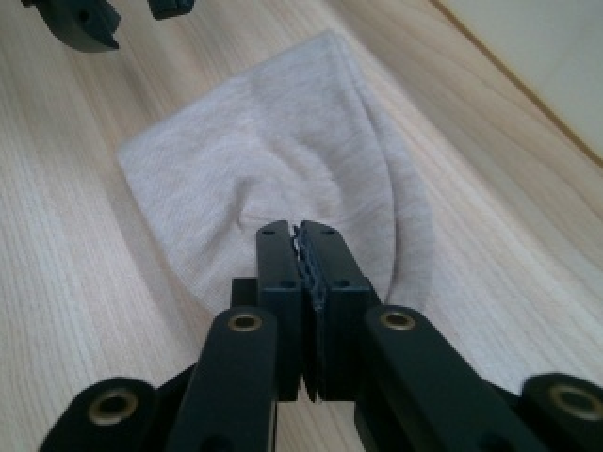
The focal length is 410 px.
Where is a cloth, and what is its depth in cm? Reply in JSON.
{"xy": [276, 149], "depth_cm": 12.7}
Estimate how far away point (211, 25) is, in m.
0.189
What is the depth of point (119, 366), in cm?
12.9
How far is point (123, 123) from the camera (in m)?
0.168
